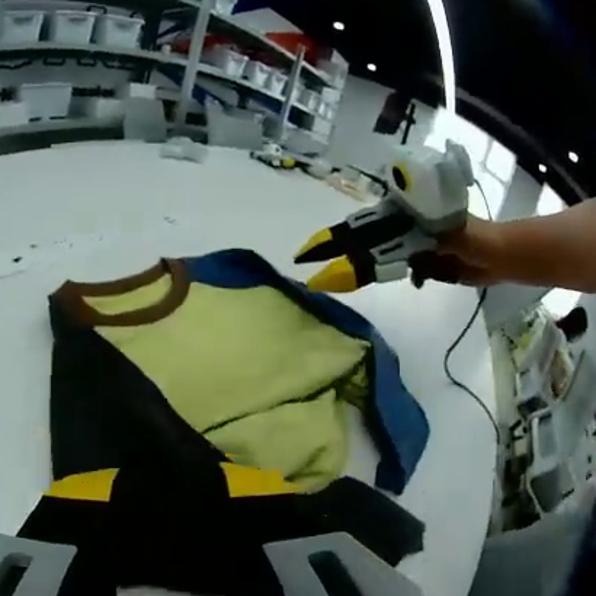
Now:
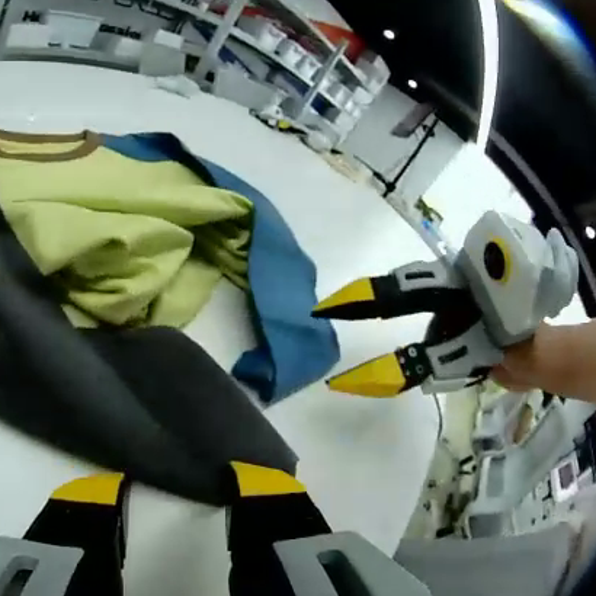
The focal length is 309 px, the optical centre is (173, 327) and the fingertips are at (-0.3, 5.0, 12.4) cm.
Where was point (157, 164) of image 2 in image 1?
[252, 292]
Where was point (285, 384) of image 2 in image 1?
[409, 476]
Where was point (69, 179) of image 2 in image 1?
[199, 347]
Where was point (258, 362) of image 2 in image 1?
[391, 470]
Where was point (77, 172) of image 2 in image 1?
[198, 334]
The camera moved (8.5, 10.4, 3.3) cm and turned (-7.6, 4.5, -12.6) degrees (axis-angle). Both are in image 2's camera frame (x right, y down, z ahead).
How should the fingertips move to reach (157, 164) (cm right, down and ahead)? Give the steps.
Match in image 1: (252, 292)
Lens distortion: too large to triangulate
Estimated depth ≈ 28.2 cm
Right of the camera ≈ -1.6 cm
Down from the camera ≈ -16.4 cm
Offset = (right, down, depth) - fingertips = (-1.6, -16.4, 28.2) - (-0.3, 5.0, 12.4) = (-1.3, -21.4, 15.8) cm
Between the fingers? no
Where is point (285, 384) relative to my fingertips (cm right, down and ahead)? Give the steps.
Match in image 1: (409, 476)
Lens distortion: too large to triangulate
Estimated depth ≈ 17.6 cm
Right of the camera ≈ 6.8 cm
Down from the camera ≈ 3.4 cm
Offset = (right, down, depth) - fingertips = (6.8, 3.4, 17.6) - (-0.3, 5.0, 12.4) = (7.1, -1.6, 5.2) cm
Between the fingers? no
